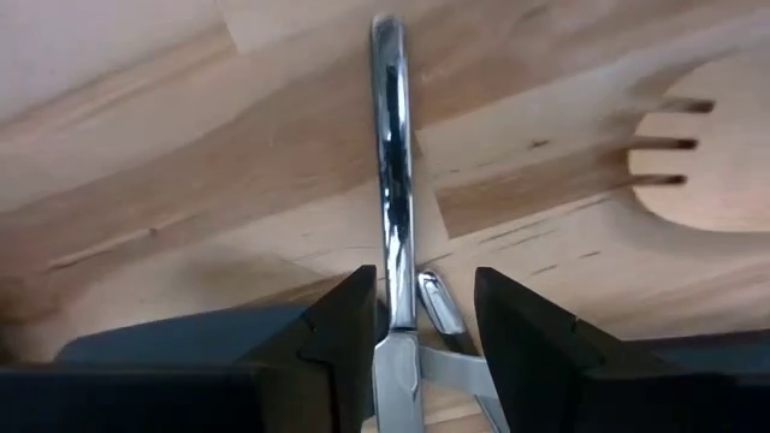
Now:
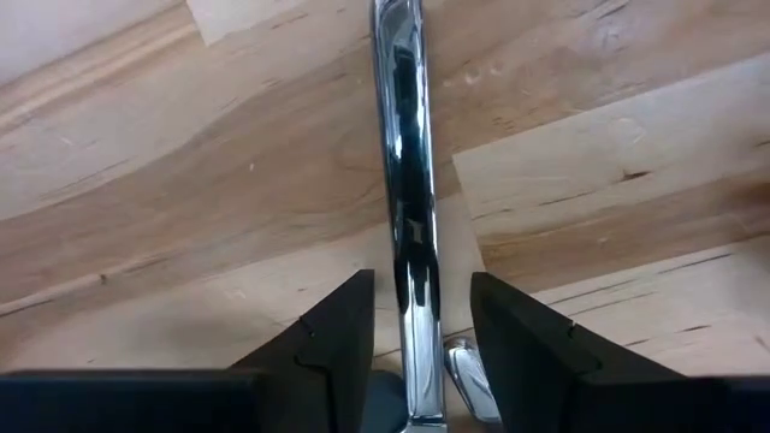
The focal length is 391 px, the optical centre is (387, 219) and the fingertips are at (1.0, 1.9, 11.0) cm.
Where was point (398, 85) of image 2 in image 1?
[388, 92]
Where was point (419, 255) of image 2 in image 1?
[399, 208]
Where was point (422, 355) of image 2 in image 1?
[402, 283]
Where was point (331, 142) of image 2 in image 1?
[330, 123]
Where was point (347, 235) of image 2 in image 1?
[340, 192]
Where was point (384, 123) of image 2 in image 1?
[377, 118]
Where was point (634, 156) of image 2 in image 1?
[538, 131]
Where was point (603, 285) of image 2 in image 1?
[525, 224]
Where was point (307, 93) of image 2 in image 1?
[313, 87]
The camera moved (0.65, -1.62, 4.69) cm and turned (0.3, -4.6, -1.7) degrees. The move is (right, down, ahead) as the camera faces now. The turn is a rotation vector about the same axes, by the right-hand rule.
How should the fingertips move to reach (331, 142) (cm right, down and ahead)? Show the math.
In image 1: (330, 123)
Lens distortion: small
Corrected for the turn = (330, 123) rotated by (-0.3, 4.6, 1.7) degrees = (365, 125)
Parallax in x = 365 - 331 = 34 px
Pixels from centre = 365 - 387 = -22 px
Depth = (focal length * move right - pixels from centre * move ahead) / parallax = (391 * 0.65 - (-22) * 4.69) / 34 = (254.15 - (-103.18)) / 34 = 357.33 / 34 = 10.5 cm
Right of the camera = (x - centre x) * depth / focal length = (331 - 387) * 10.5 / 391 = -1.5 cm
Down from the camera = (y - centre y) * depth / focal length = (142 - 219) * 10.5 / 391 = -2.1 cm
Offset = (right, down, depth) - fingertips = (-1.5, -2.1, 10.5) - (1.0, 1.9, 11.0) = (-2.5, -4.0, -0.5) cm
Is that point where the fingertips would close? no
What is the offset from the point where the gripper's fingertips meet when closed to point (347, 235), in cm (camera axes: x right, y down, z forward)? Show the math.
In image 1: (340, 192)
Lens distortion: small
Corrected for the turn = (340, 192) rotated by (-0.3, 4.6, 1.7) degrees = (372, 193)
Parallax in y = 193 - 235 = -42 px
Pixels from centre = 193 - 219 = -26 px
Depth = (focal length * move down - pixels from centre * move ahead) / parallax = (391 * (-1.62) - (-26) * 4.69) / (-42) = (-633.42 - (-121.94)) / (-42) = -511.48 / (-42) = 12.2 cm
Right of the camera = (x - centre x) * depth / focal length = (347 - 387) * 12.2 / 391 = -1.2 cm
Down from the camera = (y - centre y) * depth / focal length = (235 - 219) * 12.2 / 391 = 0.5 cm
Offset = (right, down, depth) - fingertips = (-1.2, 0.5, 12.2) - (1.0, 1.9, 11.0) = (-2.2, -1.4, 1.2) cm
Is that point where the fingertips would close? no
